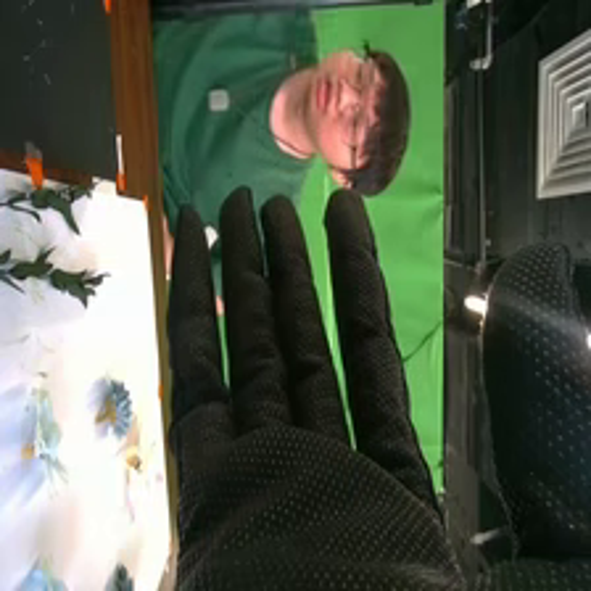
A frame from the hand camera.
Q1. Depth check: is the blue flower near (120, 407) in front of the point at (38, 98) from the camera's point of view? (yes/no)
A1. no

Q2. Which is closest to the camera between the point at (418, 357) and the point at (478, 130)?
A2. the point at (418, 357)

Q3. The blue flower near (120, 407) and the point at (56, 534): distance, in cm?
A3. about 7 cm

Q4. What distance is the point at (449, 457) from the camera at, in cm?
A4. about 286 cm

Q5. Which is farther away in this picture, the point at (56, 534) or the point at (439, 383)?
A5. the point at (439, 383)

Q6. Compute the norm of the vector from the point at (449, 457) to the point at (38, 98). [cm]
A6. about 326 cm

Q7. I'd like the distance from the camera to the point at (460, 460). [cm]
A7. about 273 cm

